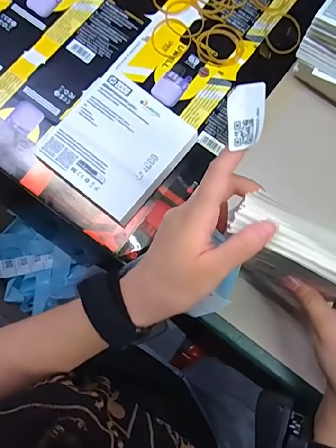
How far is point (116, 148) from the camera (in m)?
0.368
